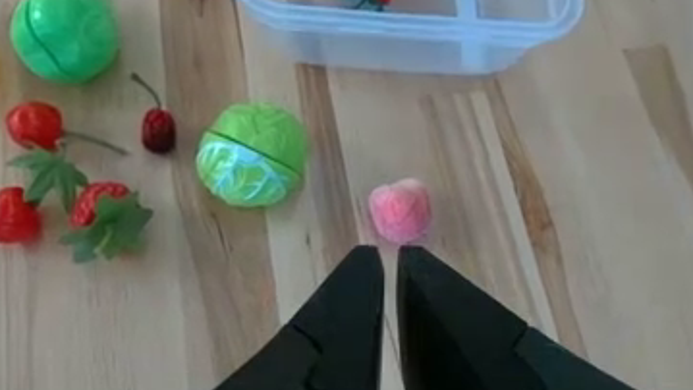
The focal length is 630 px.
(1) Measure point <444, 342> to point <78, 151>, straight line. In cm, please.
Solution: approx. 28.1 centimeters
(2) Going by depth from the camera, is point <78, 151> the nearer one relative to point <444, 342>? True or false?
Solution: false
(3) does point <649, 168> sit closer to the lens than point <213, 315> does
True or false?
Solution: false
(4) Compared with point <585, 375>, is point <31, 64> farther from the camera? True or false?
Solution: true
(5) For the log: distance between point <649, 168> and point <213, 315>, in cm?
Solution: approx. 25.0 centimeters
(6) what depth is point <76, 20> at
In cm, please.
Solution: approx. 29.9 centimeters
